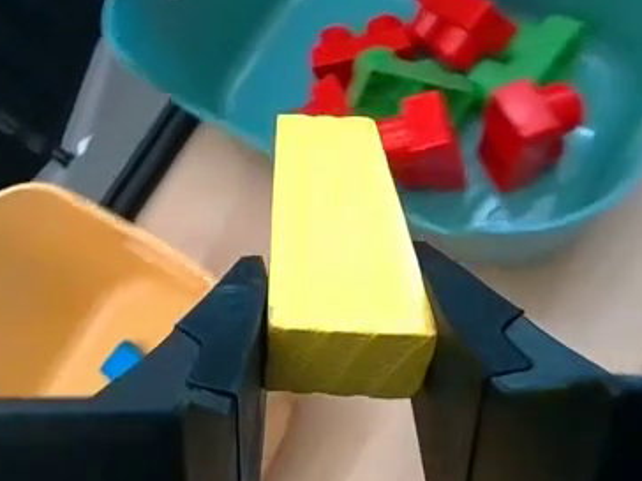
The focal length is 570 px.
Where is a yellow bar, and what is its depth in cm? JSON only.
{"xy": [341, 256], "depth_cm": 9.0}
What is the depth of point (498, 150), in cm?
29.7
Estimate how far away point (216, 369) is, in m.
0.065
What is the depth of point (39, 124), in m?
1.533
